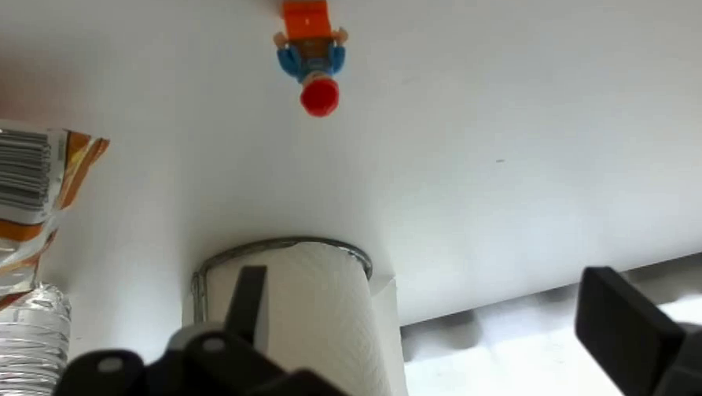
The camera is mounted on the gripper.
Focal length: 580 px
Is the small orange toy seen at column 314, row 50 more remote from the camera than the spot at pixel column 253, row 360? yes
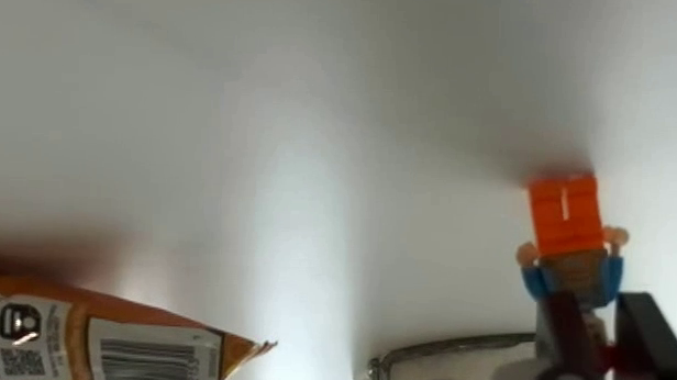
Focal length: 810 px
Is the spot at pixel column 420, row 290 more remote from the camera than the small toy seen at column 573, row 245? yes
